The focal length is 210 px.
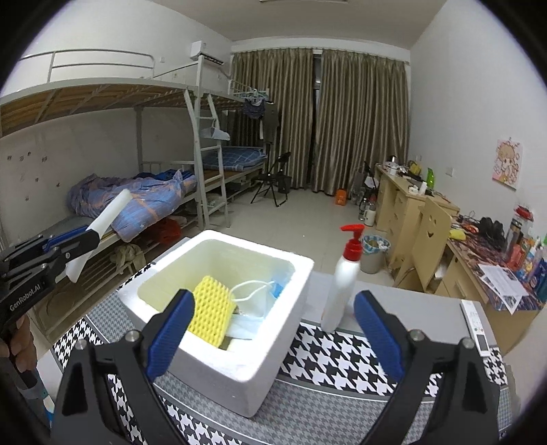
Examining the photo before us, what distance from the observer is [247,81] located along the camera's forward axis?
3210 mm

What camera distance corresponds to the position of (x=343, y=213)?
2918 millimetres

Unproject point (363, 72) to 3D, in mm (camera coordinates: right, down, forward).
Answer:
(1526, -2727, 2528)

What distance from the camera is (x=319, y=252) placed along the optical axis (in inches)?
77.28

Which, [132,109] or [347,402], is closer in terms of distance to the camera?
[347,402]

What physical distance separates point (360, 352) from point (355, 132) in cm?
360.4

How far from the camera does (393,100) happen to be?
102.11 inches

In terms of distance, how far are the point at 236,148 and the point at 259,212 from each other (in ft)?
5.20

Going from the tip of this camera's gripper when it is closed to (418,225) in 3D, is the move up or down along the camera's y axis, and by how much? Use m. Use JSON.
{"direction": "up", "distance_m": 0.091}

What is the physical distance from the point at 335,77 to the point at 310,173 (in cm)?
189.5

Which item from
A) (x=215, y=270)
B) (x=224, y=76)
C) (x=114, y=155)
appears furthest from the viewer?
(x=224, y=76)

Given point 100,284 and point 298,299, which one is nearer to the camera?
point 298,299

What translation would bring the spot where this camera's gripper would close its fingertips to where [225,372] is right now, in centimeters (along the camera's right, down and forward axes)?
(-3.6, 6.5, -0.4)

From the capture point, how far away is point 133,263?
4.684 feet

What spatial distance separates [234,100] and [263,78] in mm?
1484

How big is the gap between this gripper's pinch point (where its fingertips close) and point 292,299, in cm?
7.8

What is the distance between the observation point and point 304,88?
3.00m

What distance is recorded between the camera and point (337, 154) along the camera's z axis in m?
3.30

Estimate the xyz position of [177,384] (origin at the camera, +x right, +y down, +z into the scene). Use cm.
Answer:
(-14.1, 22.3, 22.4)

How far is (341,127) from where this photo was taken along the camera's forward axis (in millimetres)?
3089

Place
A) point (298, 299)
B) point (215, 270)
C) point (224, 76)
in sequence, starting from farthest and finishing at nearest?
1. point (224, 76)
2. point (215, 270)
3. point (298, 299)

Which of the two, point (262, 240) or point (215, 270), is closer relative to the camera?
point (215, 270)

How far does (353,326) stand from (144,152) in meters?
2.79

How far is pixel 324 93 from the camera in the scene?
2935 millimetres

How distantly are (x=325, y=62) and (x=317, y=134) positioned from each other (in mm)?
1397

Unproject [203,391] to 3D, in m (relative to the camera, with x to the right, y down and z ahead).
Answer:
(-0.086, 0.193, 0.192)

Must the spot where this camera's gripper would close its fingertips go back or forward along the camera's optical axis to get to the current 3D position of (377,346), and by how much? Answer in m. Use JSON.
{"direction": "back", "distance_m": 0.051}
